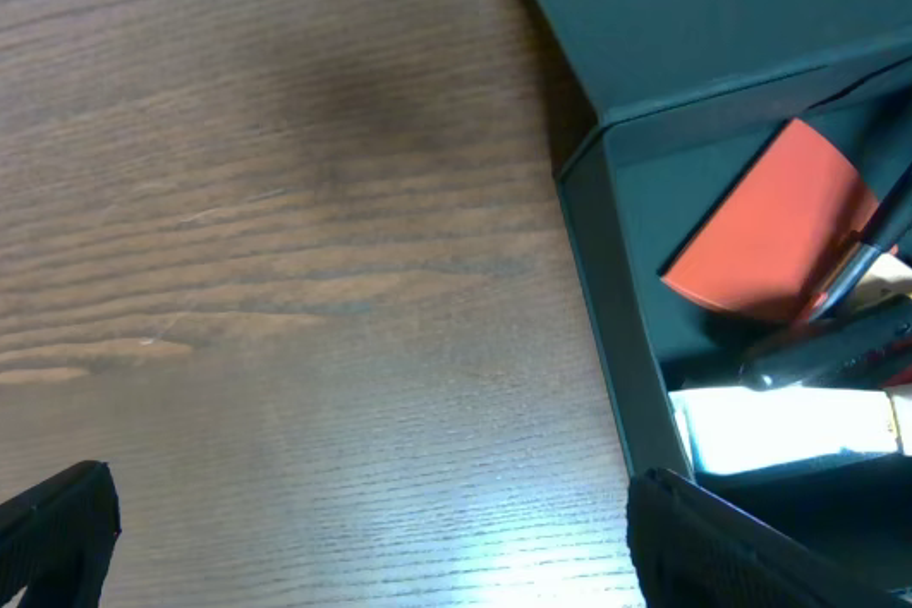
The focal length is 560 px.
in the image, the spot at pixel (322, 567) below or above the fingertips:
below
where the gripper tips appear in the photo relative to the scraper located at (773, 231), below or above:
below
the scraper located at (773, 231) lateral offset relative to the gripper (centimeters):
right by 18
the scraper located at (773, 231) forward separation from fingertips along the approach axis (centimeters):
17
